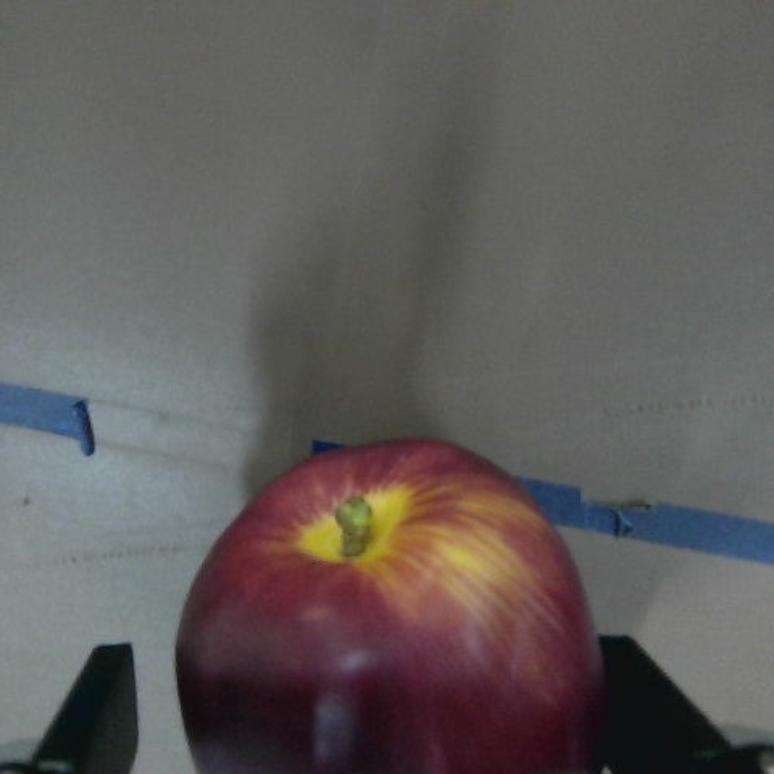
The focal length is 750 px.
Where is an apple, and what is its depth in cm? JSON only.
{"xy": [387, 613], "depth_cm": 11.4}
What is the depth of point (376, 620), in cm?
11.3
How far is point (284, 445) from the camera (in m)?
0.163
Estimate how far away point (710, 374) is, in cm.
14.7
